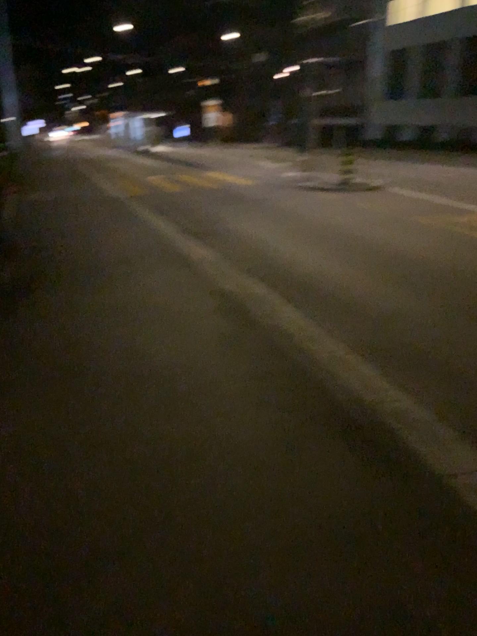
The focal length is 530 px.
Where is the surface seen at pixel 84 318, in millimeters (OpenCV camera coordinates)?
(-1269, 58, 4426)

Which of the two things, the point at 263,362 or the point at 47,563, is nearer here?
the point at 47,563

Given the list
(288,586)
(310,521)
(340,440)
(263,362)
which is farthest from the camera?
(263,362)

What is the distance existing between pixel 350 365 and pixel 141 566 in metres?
2.30

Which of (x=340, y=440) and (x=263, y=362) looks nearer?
(x=340, y=440)

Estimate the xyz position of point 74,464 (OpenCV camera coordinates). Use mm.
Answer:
(-759, 715, 2486)

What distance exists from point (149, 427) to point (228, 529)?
87cm

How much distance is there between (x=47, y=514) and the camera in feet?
7.09

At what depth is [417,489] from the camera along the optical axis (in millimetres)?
2418

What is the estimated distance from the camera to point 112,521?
7.00 feet

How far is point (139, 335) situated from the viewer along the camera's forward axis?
4.12 metres

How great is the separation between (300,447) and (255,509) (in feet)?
1.77

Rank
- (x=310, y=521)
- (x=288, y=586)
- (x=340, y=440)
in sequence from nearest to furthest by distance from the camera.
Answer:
(x=288, y=586)
(x=310, y=521)
(x=340, y=440)

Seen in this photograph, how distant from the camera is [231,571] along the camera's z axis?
1.91 metres

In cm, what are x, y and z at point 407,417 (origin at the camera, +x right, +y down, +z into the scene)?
(99, 62, 311)

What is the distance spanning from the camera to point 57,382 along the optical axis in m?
3.30

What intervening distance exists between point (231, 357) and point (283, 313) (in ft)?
3.88

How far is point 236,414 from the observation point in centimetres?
301

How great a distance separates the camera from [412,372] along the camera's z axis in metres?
3.83

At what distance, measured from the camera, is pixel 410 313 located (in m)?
4.96

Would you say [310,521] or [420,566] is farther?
[310,521]

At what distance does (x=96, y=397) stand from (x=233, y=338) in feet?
4.44

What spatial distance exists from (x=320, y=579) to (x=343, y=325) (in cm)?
292
